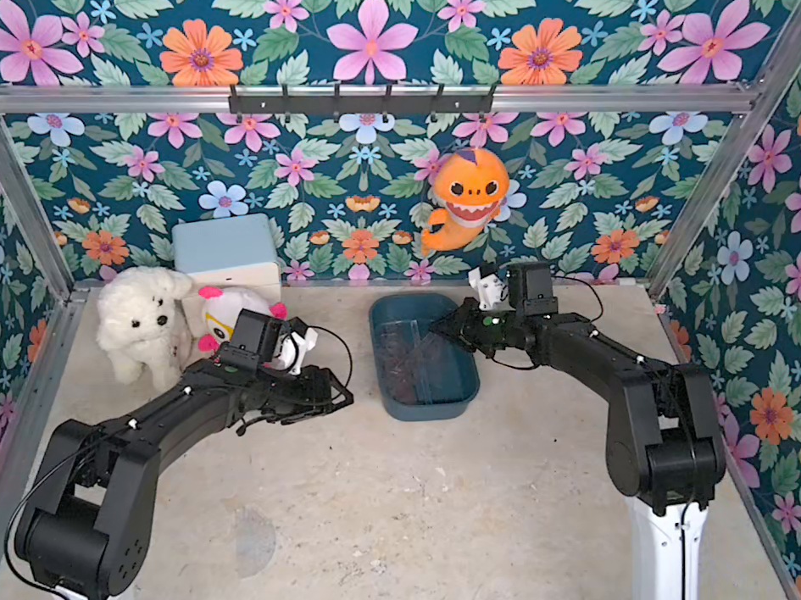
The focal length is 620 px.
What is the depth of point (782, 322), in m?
0.936
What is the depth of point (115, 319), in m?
0.936
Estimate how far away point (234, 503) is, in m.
0.945
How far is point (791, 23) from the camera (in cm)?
87.3
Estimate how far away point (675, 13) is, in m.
0.873
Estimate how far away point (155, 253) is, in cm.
121.4
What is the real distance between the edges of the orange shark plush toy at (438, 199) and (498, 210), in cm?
10.1
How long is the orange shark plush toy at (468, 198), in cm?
17.8
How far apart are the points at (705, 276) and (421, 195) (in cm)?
53.1
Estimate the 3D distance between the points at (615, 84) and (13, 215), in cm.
102.2
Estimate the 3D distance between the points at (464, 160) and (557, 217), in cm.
27.9
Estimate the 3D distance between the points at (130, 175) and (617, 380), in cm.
84.5
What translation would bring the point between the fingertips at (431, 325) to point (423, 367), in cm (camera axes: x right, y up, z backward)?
-0.6, -7.2, -4.5
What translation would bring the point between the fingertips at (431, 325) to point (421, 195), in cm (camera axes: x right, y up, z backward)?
-0.6, 23.6, -6.1
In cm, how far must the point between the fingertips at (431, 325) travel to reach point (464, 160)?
27.2
